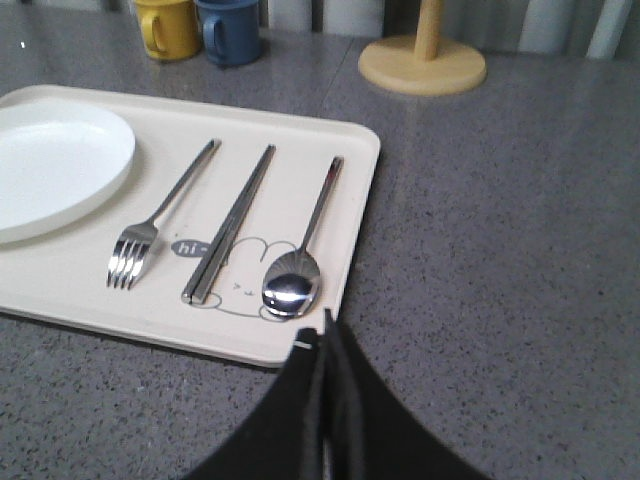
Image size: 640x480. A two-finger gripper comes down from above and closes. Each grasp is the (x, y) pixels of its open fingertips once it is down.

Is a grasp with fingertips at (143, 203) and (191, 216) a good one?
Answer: Yes

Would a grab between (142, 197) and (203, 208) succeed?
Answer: Yes

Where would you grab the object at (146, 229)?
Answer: [[157, 197], [190, 202]]

